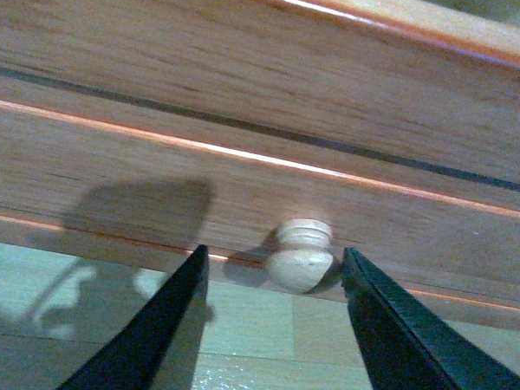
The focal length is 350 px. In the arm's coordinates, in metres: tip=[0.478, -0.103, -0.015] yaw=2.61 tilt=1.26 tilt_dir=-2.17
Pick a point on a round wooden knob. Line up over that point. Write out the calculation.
Round wooden knob: pixel (302, 258)
Going straight down, the gripper lands at: (272, 259)
Gap right in the image ≈ 0.005 m
Gap up in the image ≈ -0.005 m
Image right, in the arm's axes = (cos(yaw), sin(yaw)) = (cos(2.61), sin(2.61)) = (-0.862, 0.507)
Image up, in the arm's axes = (-sin(yaw), cos(yaw)) = (-0.507, -0.862)
Move = gap right * image right + gap up * image up = 0.005 * (-0.862, 0.507) + (-0.005) * (-0.507, -0.862) = (-0.002, 0.007) m
New position = tip + move = (0.478, -0.103) + (-0.002, 0.007) = (0.476, -0.096) m
Distance to move = sqrt((-0.002)^2 + 0.007^2) = 0.007 m
Lined up already (within 0.02 m)? 0.007 < 0.02, so yes
